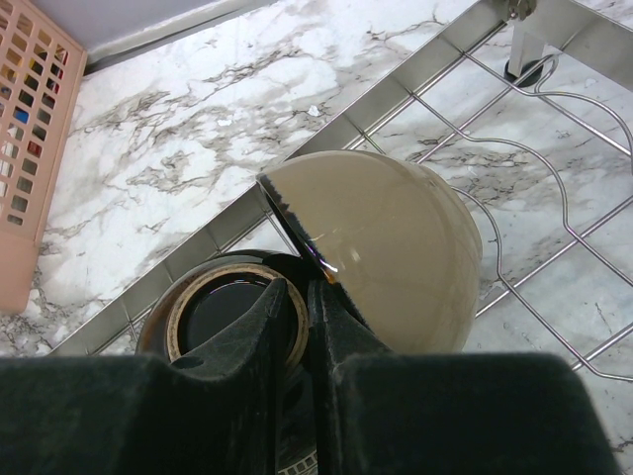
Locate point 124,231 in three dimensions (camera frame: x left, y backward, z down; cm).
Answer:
(17.5, -34.9, -0.7)

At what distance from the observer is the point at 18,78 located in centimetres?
38.7

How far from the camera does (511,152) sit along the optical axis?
0.250 m

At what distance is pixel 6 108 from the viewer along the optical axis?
1.224 ft

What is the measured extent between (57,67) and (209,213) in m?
0.289

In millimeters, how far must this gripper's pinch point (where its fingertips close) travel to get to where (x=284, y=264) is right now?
17

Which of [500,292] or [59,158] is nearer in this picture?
[500,292]

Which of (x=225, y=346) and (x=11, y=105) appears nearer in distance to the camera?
(x=225, y=346)

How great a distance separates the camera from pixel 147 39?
1.445ft

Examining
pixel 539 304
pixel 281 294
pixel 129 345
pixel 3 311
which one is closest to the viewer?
pixel 281 294

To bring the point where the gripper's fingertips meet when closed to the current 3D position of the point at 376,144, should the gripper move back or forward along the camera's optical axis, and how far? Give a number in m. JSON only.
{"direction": "forward", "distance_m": 0.139}

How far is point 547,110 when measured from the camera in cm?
25.1

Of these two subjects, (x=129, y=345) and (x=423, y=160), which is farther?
(x=129, y=345)

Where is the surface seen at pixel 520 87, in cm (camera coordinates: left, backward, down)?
(-13.8, -26.3, -10.3)

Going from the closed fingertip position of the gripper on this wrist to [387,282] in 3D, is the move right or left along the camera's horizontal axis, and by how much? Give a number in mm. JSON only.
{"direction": "right", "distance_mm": 30}

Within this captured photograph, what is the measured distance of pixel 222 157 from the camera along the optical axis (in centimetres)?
33.6

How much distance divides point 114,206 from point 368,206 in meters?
0.307

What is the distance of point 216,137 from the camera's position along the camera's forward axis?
34.7 cm

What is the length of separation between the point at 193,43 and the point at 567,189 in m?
0.374

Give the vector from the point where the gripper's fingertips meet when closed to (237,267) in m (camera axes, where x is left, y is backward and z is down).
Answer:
(0.026, -0.011, -0.007)

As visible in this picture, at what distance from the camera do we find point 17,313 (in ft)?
1.176

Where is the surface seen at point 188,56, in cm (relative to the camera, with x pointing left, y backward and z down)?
(13.4, -39.9, -18.9)

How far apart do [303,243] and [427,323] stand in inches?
2.02

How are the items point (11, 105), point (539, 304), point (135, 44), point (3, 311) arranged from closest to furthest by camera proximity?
1. point (539, 304)
2. point (3, 311)
3. point (11, 105)
4. point (135, 44)

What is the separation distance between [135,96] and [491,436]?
0.463 meters

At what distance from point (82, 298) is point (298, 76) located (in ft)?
0.888

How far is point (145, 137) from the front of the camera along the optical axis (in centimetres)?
38.1
